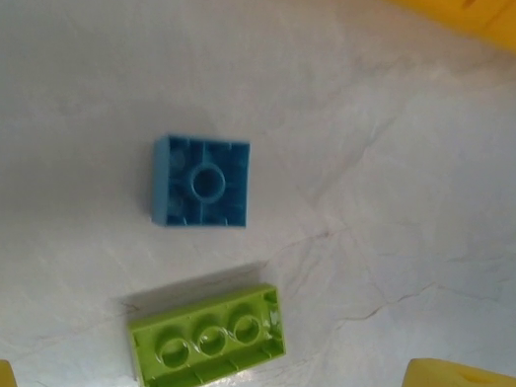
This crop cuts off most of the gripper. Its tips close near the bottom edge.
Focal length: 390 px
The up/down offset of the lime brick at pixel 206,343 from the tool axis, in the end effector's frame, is 3.9 cm down.
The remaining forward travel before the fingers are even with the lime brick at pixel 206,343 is 5.7 cm.
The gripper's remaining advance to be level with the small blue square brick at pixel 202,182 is 6.8 cm.
